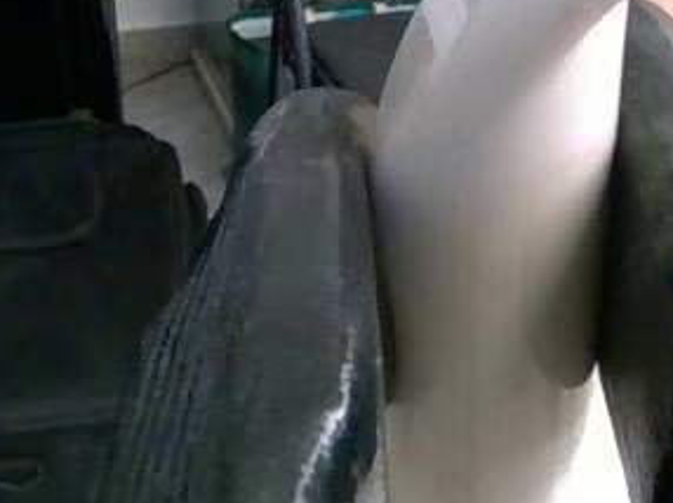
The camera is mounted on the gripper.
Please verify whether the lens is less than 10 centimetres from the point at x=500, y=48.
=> Yes.
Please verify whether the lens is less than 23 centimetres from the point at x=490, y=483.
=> Yes.
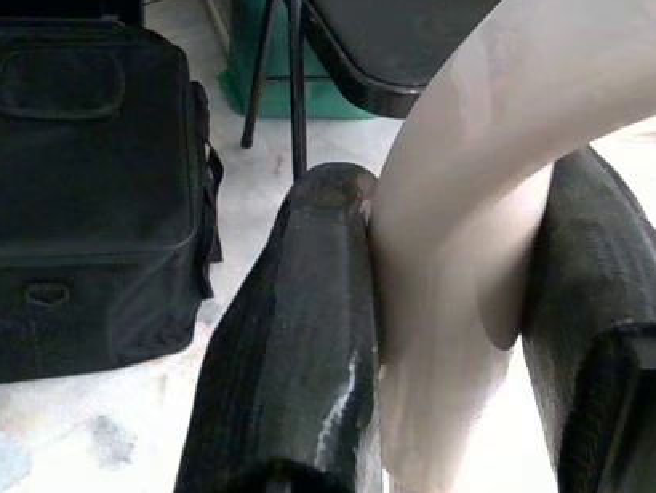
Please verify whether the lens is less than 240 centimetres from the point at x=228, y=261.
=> Yes.
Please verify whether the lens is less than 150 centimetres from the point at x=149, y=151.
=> Yes.
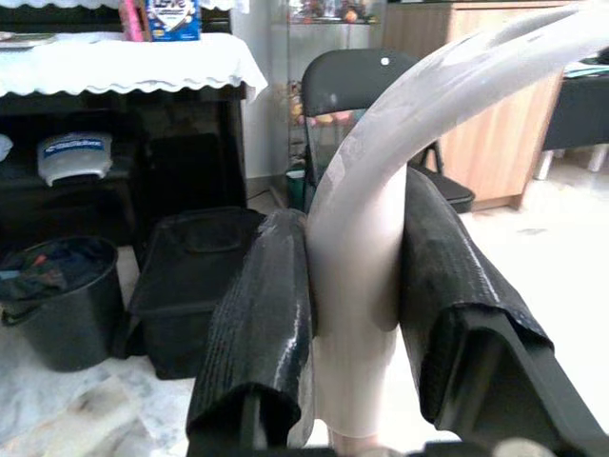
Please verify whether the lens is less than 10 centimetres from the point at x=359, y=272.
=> Yes.
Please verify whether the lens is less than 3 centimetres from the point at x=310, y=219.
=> No.
